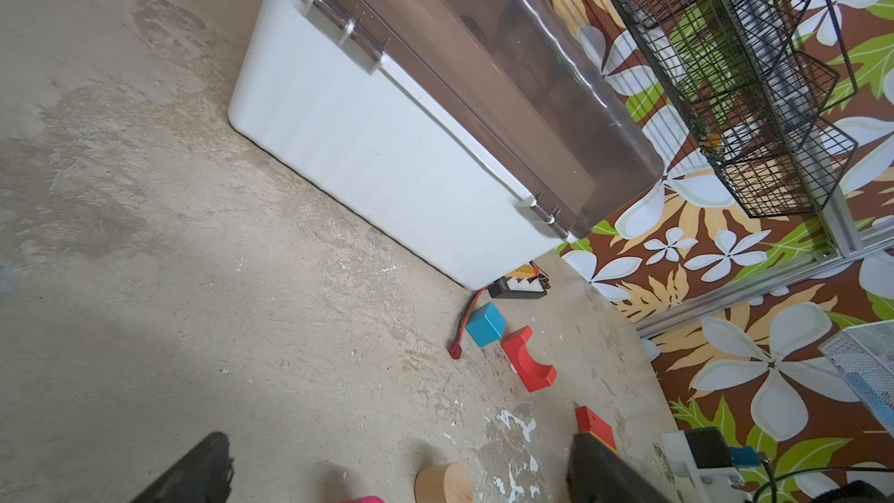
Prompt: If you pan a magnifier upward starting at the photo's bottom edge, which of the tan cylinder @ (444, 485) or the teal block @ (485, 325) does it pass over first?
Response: the tan cylinder

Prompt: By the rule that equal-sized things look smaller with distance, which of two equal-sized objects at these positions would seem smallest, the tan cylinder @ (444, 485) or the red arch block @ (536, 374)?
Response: the red arch block

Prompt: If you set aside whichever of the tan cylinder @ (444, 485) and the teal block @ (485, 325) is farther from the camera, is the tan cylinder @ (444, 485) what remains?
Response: yes

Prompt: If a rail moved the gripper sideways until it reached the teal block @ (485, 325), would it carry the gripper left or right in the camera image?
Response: right

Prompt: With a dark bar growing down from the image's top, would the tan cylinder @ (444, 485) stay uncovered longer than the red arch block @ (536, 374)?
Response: yes

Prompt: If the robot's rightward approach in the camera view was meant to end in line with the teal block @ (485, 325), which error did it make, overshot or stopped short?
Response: stopped short

